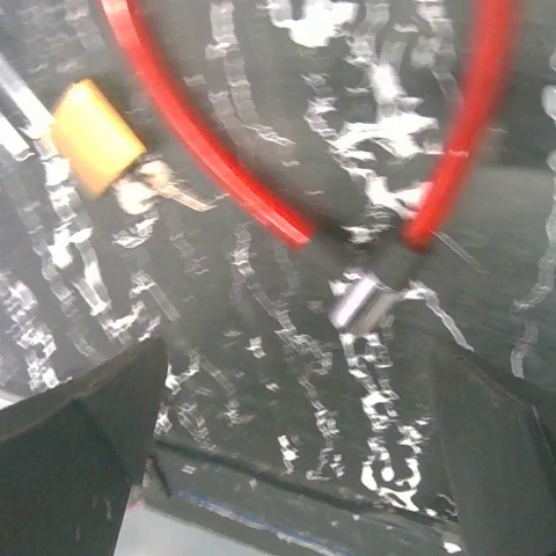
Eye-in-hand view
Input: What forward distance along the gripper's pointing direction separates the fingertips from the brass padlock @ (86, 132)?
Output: about 143 millimeters
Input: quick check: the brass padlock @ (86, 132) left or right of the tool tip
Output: left
